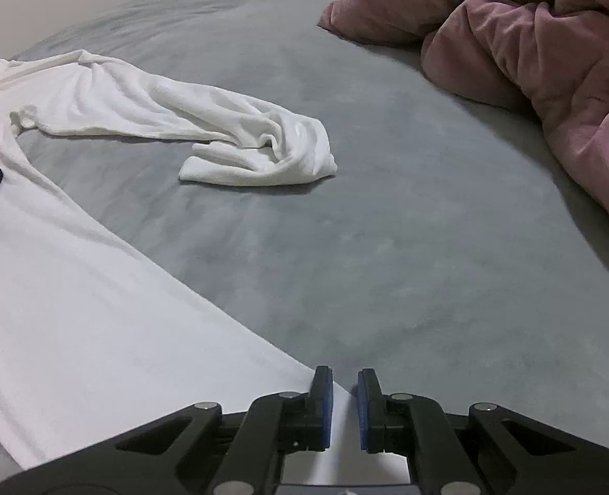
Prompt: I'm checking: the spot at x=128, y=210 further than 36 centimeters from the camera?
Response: nope

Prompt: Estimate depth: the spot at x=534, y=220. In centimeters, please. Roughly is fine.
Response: 23

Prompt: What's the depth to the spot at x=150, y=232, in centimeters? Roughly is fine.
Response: 22

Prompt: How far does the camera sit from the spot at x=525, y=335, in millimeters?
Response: 174

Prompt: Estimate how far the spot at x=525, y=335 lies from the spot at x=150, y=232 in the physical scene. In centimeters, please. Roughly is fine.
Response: 22

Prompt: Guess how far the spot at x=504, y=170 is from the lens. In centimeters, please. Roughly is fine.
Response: 27

